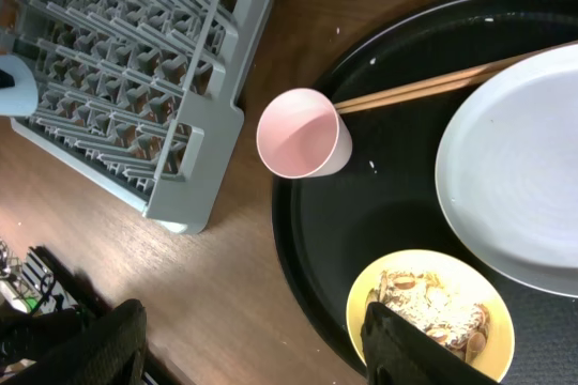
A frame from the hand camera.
<question>so is the pink cup seen at (303, 133) left of the tool tip or what</question>
<answer>no</answer>
<question>Sideways distance, fingertips to the pale plate seen at (528, 172)? Answer in a sentence.</question>
<answer>The arm's lateral step to align the jaws with the pale plate seen at (528, 172) is 22.2 centimeters right.</answer>
<question>The chopsticks seen at (426, 86): how far in front of the fingers, along the direction the hand points? Answer in a sentence.</question>
<answer>Moving straight along its axis, the tool tip reaches the level of the chopsticks seen at (426, 86) after 26.3 centimeters.</answer>
<question>I'm the arm. In my wrist camera, how far is the chopsticks seen at (426, 86) above or below where I'm pointing? Answer in a sentence.</question>
<answer>To bring the jaws onto the chopsticks seen at (426, 86) vertically in the wrist view, the gripper should travel 2.7 centimeters up.</answer>
<question>If I want the jaws centered on the yellow bowl seen at (431, 322) vertically in the wrist view, how far up or down do I go? Answer in a sentence.</question>
<answer>Looking through the wrist camera, the vertical separation between the gripper's forward line and the yellow bowl seen at (431, 322) is 15.5 centimeters down.</answer>
<question>Tell me which way, left or right, the TCP should go for the chopsticks seen at (426, 86). Answer in a sentence.</question>
<answer>In this image, the chopsticks seen at (426, 86) sits on the gripper's right.</answer>
<question>How far must the jaws travel forward to reach the level of the pink cup seen at (303, 133)? Answer in a sentence.</question>
<answer>In the gripper's forward direction, the gap from the tips to the pink cup seen at (303, 133) measures 24.9 centimeters.</answer>
<question>In gripper-forward terms, how far away is the pale plate seen at (528, 172) from the tips? Answer in a sentence.</question>
<answer>In the pointing direction, the distance still to close between the jaws and the pale plate seen at (528, 172) is 18.9 centimeters.</answer>
